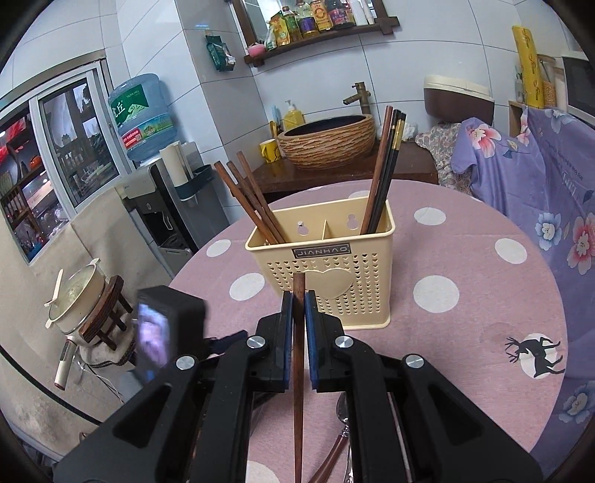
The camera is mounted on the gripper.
Q1. please estimate depth for the surface at (237, 190)
Tell me briefly.
A1. Depth: 9.3 in.

Q2. Estimate depth: the surface at (194, 322). Tell me briefly.
A2. About 5.4 in.

Q3. Is the surface at (314, 115) nearer the camera than the surface at (479, 334) is? (yes/no)
A3. No

Q4. Which lies at a shorter distance from the camera: the surface at (461, 197) or the surface at (414, 121)? Answer in a sentence.
A4. The surface at (461, 197) is nearer.

Q5. Estimate the camera's range to the surface at (137, 287). Answer in a sentence.
A5. I'd say 37.2 in.

Q6. I'd like to know the distance between the surface at (414, 121) and the surface at (137, 287). Tell me briefly.
A6. About 62.1 in apart.

